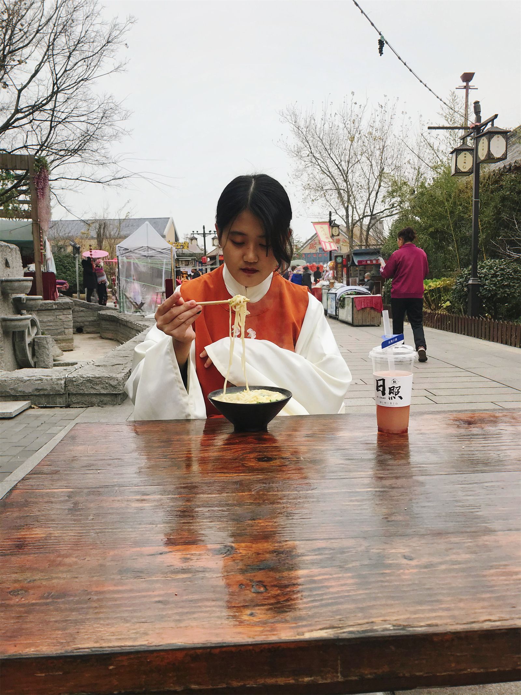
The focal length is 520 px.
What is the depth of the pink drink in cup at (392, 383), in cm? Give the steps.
Edge pixels: (392, 345), (402, 433)
Real span ≈ 27.1 cm
Span in the image = sqrt((402 - 392)^2 + (433 - 345)^2) = 89 px
Depth = focal length * real span / span in the image = 520 * 27.1 / 89 = 158.3 cm
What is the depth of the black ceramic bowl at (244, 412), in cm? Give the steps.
Edge pixels: (208, 395), (292, 395)
Real span ≈ 27.1 cm
Span in the image = 292 - 208 = 84 px
Depth = focal length * real span / span in the image = 520 * 27.1 / 84 = 167.8 cm
